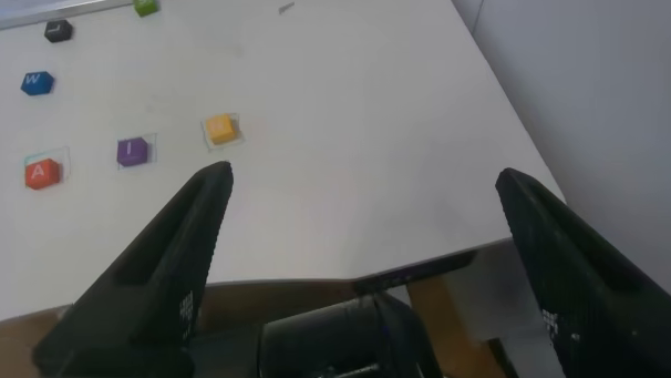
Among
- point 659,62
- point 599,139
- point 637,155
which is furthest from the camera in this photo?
point 599,139

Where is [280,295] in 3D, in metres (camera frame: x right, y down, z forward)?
(-0.059, 0.115, 0.389)

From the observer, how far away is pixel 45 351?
6.3cm

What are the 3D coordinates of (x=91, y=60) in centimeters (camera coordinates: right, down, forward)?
(-36.4, -19.1, 53.3)

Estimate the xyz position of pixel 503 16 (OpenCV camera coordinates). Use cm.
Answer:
(21.1, -21.7, 45.0)

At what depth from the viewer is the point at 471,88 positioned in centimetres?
45.9

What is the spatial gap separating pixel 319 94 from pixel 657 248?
1.279 feet

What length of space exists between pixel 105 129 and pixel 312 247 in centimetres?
32.8

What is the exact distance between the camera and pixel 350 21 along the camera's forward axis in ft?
1.73

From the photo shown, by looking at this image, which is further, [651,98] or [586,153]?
[586,153]

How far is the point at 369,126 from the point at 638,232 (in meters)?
0.29

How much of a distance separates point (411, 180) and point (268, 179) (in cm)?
16.6

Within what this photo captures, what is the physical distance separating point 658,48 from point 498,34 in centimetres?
21.6

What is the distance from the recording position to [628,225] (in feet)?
1.13

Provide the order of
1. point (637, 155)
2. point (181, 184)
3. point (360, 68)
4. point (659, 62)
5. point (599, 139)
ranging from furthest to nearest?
point (360, 68)
point (181, 184)
point (599, 139)
point (637, 155)
point (659, 62)

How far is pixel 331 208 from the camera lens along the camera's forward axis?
401 millimetres

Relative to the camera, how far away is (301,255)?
381 mm

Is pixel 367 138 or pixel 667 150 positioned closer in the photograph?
pixel 667 150

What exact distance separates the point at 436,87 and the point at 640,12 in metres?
0.21

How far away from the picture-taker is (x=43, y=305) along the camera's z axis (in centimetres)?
37.8

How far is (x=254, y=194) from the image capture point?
416mm

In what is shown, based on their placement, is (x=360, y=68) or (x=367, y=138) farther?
(x=360, y=68)

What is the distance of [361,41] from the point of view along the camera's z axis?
0.51m
